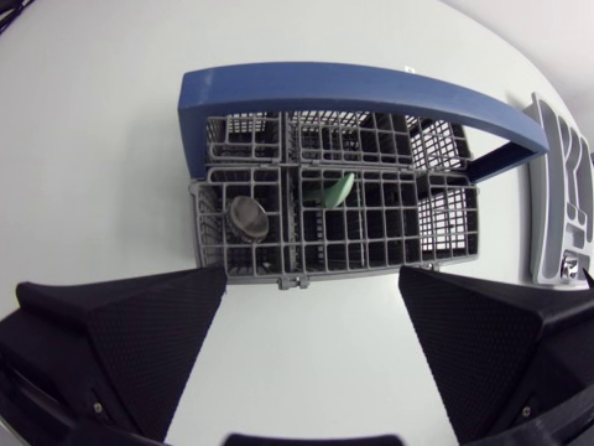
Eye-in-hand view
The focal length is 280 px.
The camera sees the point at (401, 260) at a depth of 18.7 centimeters.
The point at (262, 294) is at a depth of 28.4 centimeters.
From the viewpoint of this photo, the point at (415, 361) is 30.5 centimeters away.
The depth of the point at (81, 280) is 24.6 centimeters.
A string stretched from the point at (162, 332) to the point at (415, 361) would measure 33.7 centimeters.
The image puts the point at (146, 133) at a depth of 27.8 centimeters.
